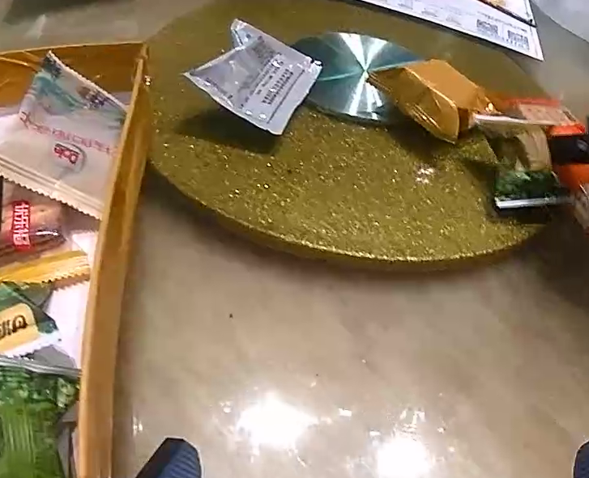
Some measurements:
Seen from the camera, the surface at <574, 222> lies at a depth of 30 cm.
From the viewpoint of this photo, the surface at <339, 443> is 20 cm away.
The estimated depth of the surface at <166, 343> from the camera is 22 cm.
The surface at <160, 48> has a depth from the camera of 34 cm.
